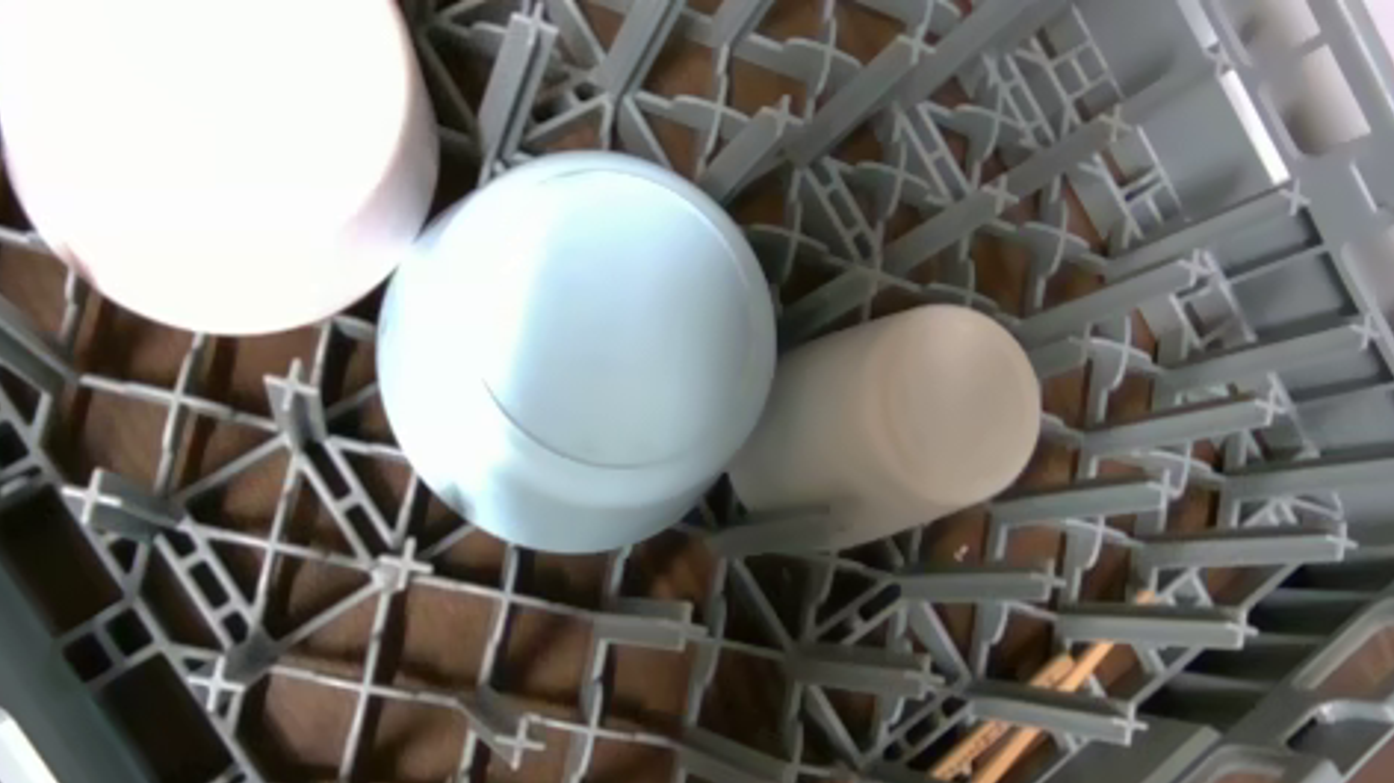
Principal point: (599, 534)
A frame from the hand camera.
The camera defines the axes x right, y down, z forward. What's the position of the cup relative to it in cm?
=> 8.0, -2.9, 26.5
